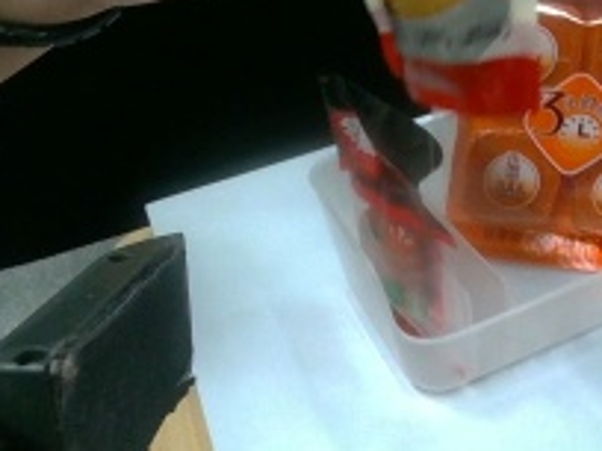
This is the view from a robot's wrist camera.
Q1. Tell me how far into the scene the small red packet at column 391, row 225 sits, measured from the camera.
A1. ~33.4cm

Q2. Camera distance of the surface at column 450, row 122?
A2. ~42.0cm

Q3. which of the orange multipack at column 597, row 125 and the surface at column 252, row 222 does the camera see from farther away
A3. The surface at column 252, row 222

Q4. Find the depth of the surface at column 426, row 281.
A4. ~33.0cm

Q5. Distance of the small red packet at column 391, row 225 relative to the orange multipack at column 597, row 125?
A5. ~14.9cm

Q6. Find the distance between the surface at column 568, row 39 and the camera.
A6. ~36.6cm

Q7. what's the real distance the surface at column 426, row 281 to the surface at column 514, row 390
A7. ~7.9cm

